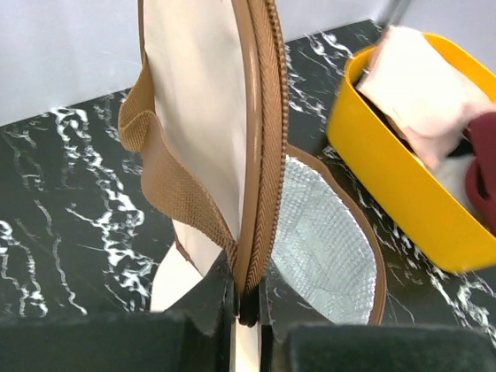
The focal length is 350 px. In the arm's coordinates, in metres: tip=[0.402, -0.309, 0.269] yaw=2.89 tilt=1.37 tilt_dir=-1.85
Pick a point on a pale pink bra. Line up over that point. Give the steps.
Pale pink bra: pixel (413, 94)
Where the gripper would land: (250, 260)
Offset right in the picture ≈ 0.206 m
Offset up in the picture ≈ 0.270 m
Picture right, in the arm's axes = (cos(yaw), sin(yaw)) = (cos(2.89), sin(2.89)) = (-0.969, 0.249)
Picture up, in the arm's axes = (-sin(yaw), cos(yaw)) = (-0.249, -0.969)
Move = offset right × picture right + offset up × picture up = 0.206 × (-0.969, 0.249) + 0.270 × (-0.249, -0.969) = (-0.267, -0.210) m
Target = tip + move = (0.402, -0.309) + (-0.267, -0.210) = (0.135, -0.519) m
Length of the move = √((-0.267)² + (-0.210)²) = 0.340 m
Lined up already (within 0.02 m)? 0.340 ≥ 0.02, so no
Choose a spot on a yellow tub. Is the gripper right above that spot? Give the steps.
Yellow tub: pixel (395, 176)
Where the gripper would land: (250, 260)
Offset right in the picture ≈ 0.195 m
Offset up in the picture ≈ 0.185 m
Picture right, in the arm's axes = (cos(yaw), sin(yaw)) = (cos(2.89), sin(2.89)) = (-0.969, 0.249)
Picture up, in the arm's axes = (-sin(yaw), cos(yaw)) = (-0.249, -0.969)
Move = offset right × picture right + offset up × picture up = 0.195 × (-0.969, 0.249) + 0.185 × (-0.249, -0.969) = (-0.235, -0.131) m
Target = tip + move = (0.402, -0.309) + (-0.235, -0.131) = (0.167, -0.440) m
Length of the move = √((-0.235)² + (-0.131)²) = 0.269 m
Lined up (within 0.02 m)? 0.269 ≥ 0.02, so no
